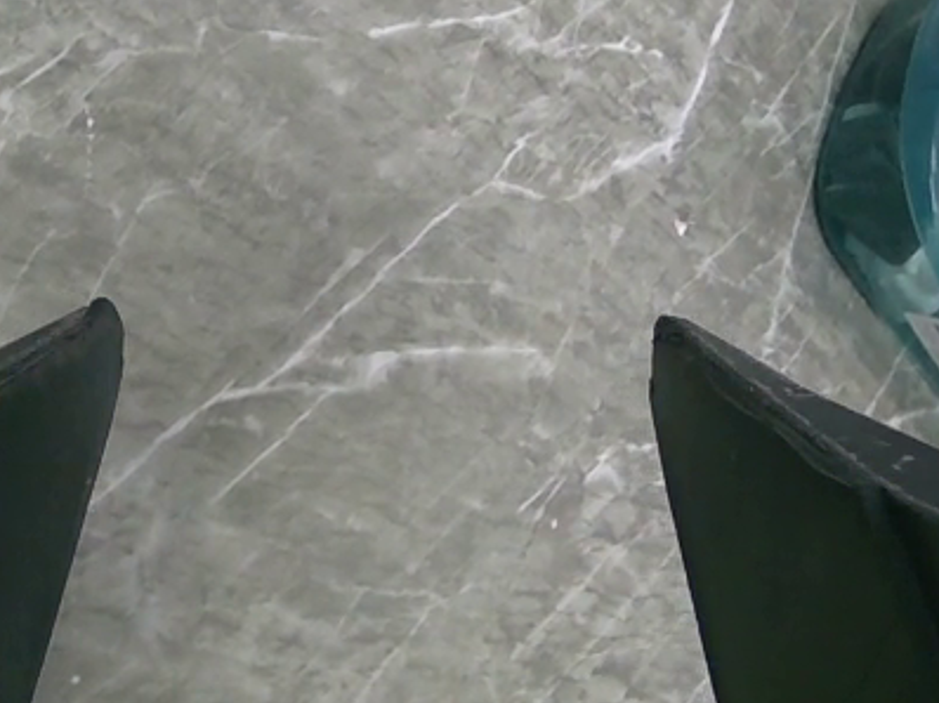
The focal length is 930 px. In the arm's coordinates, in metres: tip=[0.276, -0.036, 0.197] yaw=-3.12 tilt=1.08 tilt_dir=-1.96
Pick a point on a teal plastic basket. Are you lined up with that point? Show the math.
Teal plastic basket: at (881, 168)
Where the gripper would land if lowered vertically: (64, 300)
Error right in the picture ≈ 0.405 m
Error up in the picture ≈ 0.070 m
Picture right, in the arm's axes = (cos(yaw), sin(yaw)) = (cos(-3.12), sin(-3.12)) = (-1.000, -0.022)
Picture up, in the arm's axes = (-sin(yaw), cos(yaw)) = (0.022, -1.000)
Move = error right * picture right + error up * picture up = 0.405 * (-1.000, -0.022) + 0.070 * (0.022, -1.000) = (-0.403, -0.079) m
Target = tip + move = (0.276, -0.036) + (-0.403, -0.079) = (-0.127, -0.115) m
Distance to move = sqrt((-0.403)^2 + (-0.079)^2) = 0.411 m
Lined up (within 0.02 m)? 0.411 >= 0.02, so no
